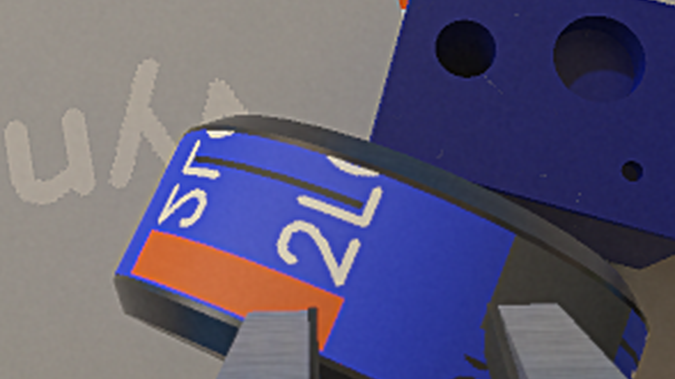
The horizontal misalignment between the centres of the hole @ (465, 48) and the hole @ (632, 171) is 3.9 centimeters.
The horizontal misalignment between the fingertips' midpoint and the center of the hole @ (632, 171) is 6.1 centimeters.
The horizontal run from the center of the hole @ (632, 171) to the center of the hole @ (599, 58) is 2.3 centimeters.
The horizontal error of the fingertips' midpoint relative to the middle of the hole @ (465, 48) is 6.3 centimeters.
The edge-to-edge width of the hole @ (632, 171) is 0.4 centimeters.
